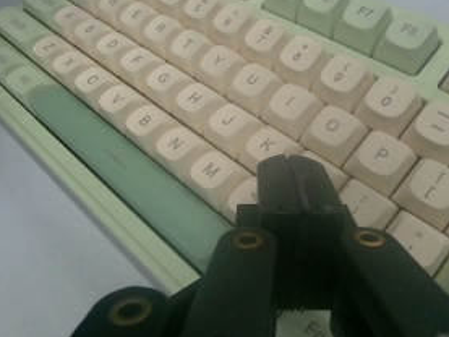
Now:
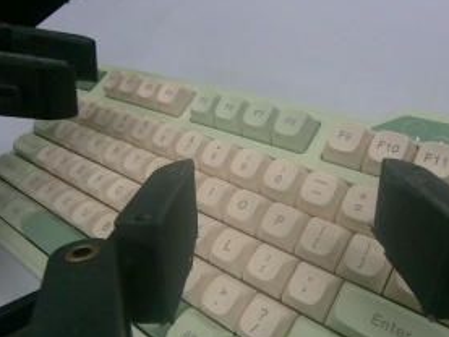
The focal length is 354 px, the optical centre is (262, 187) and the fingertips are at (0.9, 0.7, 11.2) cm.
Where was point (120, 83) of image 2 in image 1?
out of view
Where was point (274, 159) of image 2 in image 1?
[378, 76]
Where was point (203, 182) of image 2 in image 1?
[279, 87]
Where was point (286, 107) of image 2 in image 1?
[399, 10]
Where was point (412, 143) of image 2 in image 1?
out of view
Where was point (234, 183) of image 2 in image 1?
[317, 95]
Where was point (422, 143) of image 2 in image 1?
out of view
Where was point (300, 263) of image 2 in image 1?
[401, 212]
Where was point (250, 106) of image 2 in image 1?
[352, 1]
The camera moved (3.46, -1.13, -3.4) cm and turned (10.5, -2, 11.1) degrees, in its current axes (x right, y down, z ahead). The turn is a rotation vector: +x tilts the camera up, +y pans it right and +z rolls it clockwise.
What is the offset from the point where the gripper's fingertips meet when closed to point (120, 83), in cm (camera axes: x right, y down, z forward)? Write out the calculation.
Same point in image 1: out of view, so can't triangulate
Estimated depth ≈ 23.2 cm
Right of the camera = (x − centre x) × depth ÷ focal length = (120 − 262) × 23.2 ÷ 354 = -9.3 cm
Down from the camera = (y − centre y) × depth ÷ focal length = (83 − 187) × 23.2 ÷ 354 = -6.8 cm
From the fingertips = (right, down, depth) − fingertips = (-9.3, -6.8, 23.2) − (0.9, 0.7, 11.2) = (-10.2, -7.5, 12.0) cm
If I closed now, would that point be between the fingertips? no
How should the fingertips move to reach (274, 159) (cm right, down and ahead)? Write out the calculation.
Same point in image 1: (378, 76)
Lens distortion: small
With the camera's turn undone = (378, 76) rotated by (-10.5, 2, -11.1) degrees = (370, 123)
Parallax in x = 370 − 274 = 96 px
Pixels from centre = 370 − 262 = 108 px
Depth = (focal length × move right − pixels from centre × move ahead) ÷ parallax = (354 × 3.46 − 108 × (-3.4)) ÷ 96 = (1224.84 − (-367.2)) ÷ 96 = 1592.04 ÷ 96 = 16.6 cm
Right of the camera = (x − centre x) × depth ÷ focal length = (274 − 262) × 16.6 ÷ 354 = 0.6 cm
Down from the camera = (y − centre y) × depth ÷ focal length = (159 − 187) × 16.6 ÷ 354 = -1.3 cm
From the fingertips = (right, down, depth) − fingertips = (0.6, -1.3, 16.6) − (0.9, 0.7, 11.2) = (-0.3, -2.0, 5.4) cm
If I closed now, would that point be between the fingertips? no
